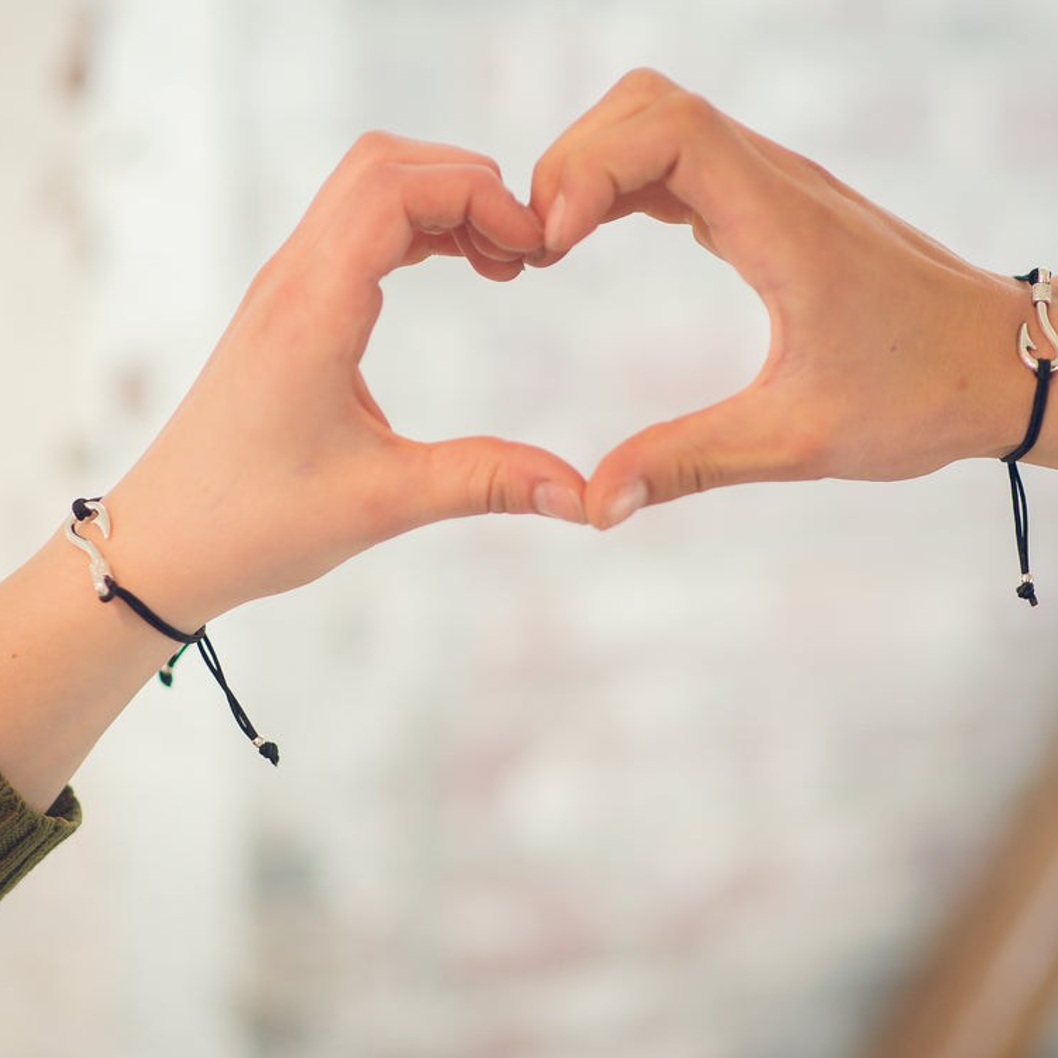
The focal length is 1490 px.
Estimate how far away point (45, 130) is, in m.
0.587
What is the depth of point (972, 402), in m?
0.412
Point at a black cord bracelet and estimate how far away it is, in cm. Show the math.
Pixel: (1041, 400)
Edge pixels: (1020, 596), (1046, 266)
Apparent span = sqrt((1046 - 1020)^2 + (596 - 266)^2) = 331 px
Real span ≈ 9.3 cm
Distance = focal length * real span / apparent span = 1490 * 9.3 / 331 = 41.9 cm
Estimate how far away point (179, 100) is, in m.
0.587
